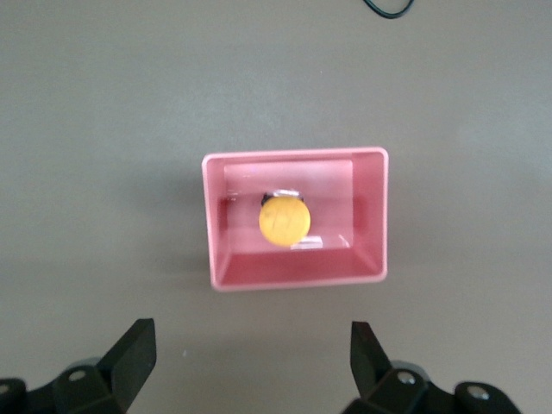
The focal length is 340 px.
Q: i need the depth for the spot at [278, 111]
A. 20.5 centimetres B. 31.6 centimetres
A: B.
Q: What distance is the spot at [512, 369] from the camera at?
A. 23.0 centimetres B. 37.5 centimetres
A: B.
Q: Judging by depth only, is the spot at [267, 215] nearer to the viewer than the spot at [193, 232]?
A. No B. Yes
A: B.
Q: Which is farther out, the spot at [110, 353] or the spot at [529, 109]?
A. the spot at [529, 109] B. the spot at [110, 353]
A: A.
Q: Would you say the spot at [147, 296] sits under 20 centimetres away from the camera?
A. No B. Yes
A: A.
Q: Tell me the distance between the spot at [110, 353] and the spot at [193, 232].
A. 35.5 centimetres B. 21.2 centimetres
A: B.
